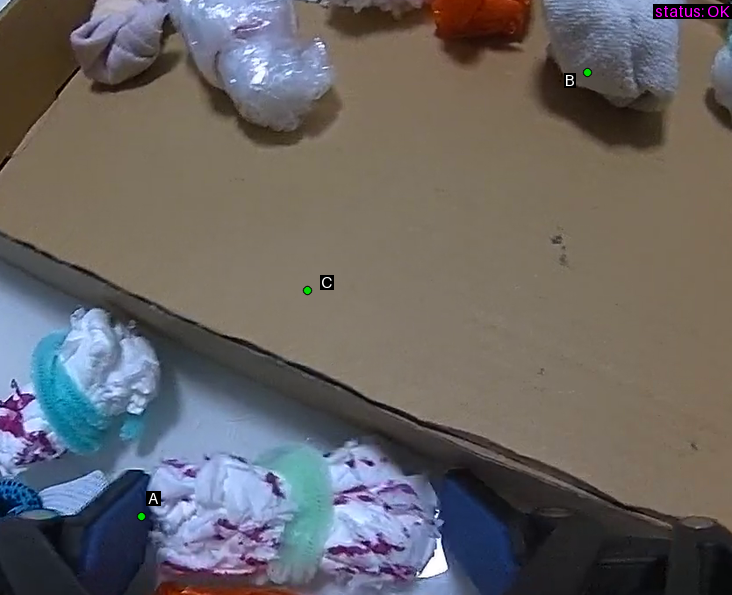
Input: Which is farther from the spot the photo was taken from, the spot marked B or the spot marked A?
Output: the spot marked B
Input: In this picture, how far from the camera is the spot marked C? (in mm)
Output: 172 mm
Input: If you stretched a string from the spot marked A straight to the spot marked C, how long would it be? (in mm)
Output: 78 mm
